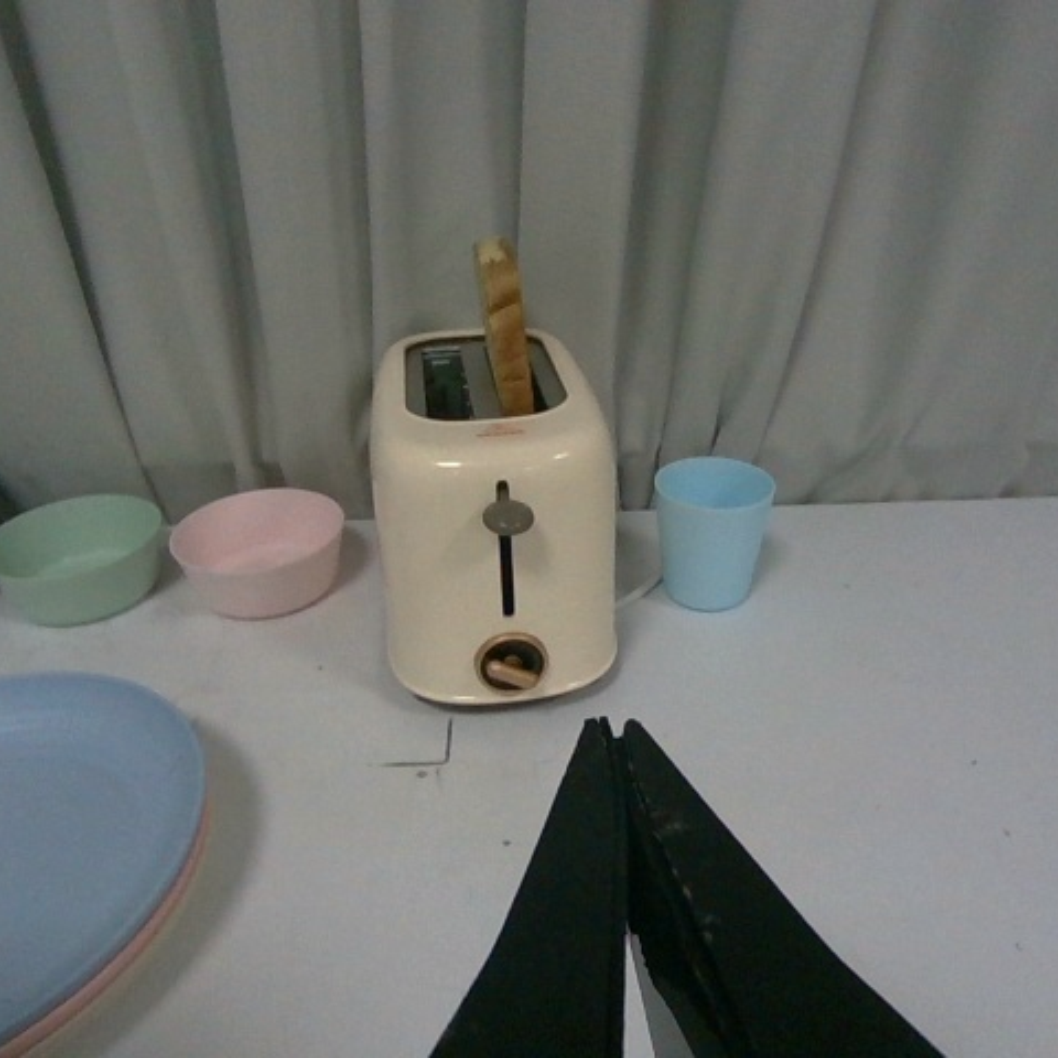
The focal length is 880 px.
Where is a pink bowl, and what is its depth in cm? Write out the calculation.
Pixel: (256, 552)
Edges: (173, 554), (338, 554)
Apparent span = 338 − 173 = 165 px
Actual span ≈ 11.2 cm
Distance from the camera = focal length × actual span / apparent span = 880 × 11.2 / 165 = 59.7 cm
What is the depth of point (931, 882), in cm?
39.5
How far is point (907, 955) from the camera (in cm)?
36.5
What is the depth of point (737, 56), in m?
0.503
